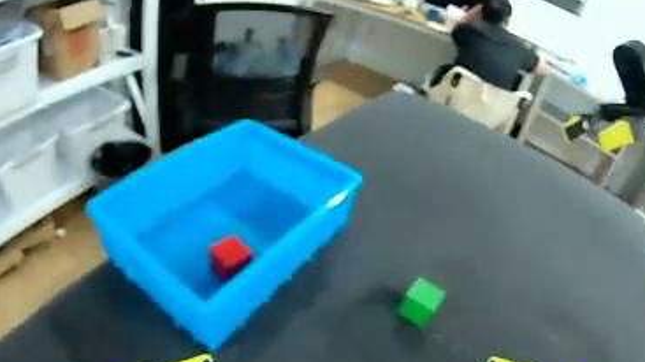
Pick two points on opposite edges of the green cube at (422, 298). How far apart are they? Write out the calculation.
Real size ≈ 4.4 cm
Endpoints: (407, 322), (432, 284)
Size in the image = sqrt((432 - 407)^2 + (322 - 284)^2) = 45 px
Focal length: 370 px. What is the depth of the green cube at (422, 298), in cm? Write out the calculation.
Depth = focal length * real size / size in the image = 370 * 4.4 / 45 = 36.2 cm
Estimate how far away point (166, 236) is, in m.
0.352
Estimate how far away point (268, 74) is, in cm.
112.9
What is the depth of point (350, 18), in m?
3.001
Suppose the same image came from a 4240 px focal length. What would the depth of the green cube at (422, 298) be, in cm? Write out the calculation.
Depth = focal length * real size / size in the image = 4240 * 4.4 / 45 = 414.6 cm
